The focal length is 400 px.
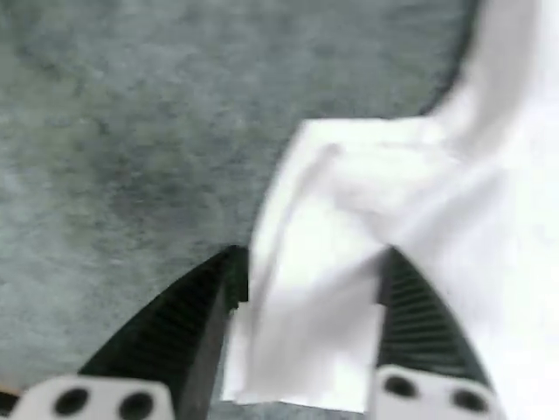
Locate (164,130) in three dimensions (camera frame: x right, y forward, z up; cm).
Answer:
(-2.8, 10.1, 1.9)

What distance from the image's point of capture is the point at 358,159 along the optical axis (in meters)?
0.10

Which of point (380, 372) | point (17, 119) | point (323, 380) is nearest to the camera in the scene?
point (380, 372)

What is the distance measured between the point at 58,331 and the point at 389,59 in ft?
0.46

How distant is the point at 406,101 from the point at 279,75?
30mm

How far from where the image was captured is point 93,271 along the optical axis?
0.13 metres

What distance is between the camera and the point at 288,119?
97 mm

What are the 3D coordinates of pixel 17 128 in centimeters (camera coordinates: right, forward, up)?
(-6.6, 10.3, 2.0)

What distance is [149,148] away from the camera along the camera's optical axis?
0.339 feet

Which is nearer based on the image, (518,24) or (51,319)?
(518,24)

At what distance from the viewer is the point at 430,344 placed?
0.09 metres

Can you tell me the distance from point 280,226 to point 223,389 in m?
0.08

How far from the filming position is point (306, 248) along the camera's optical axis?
11.7 cm

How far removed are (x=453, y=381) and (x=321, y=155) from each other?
5.7 centimetres

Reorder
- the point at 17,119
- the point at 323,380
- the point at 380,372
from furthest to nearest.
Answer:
the point at 323,380 → the point at 17,119 → the point at 380,372

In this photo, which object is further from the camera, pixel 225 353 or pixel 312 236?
pixel 225 353

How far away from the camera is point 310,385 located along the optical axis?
0.15m

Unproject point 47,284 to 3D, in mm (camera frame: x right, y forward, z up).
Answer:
(-75, 132, -26)

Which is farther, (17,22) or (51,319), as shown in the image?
(51,319)

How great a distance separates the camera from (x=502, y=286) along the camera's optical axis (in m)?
0.12

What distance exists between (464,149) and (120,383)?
92 millimetres

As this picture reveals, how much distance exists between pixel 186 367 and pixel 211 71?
66 mm

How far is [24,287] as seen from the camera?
13.3 cm
